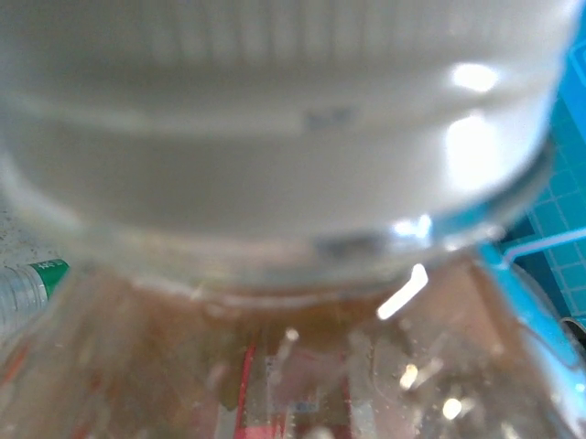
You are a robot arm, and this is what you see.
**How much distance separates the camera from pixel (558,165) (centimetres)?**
Approximately 56.5 centimetres.

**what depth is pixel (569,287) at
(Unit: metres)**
Pixel (569,287) sits about 0.546 metres away.

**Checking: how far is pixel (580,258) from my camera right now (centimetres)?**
53.9 centimetres, roughly.

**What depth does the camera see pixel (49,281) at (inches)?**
About 8.6 inches.

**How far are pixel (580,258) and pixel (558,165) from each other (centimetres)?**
That's roughly 15.0 centimetres.

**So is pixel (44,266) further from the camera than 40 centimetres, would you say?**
no

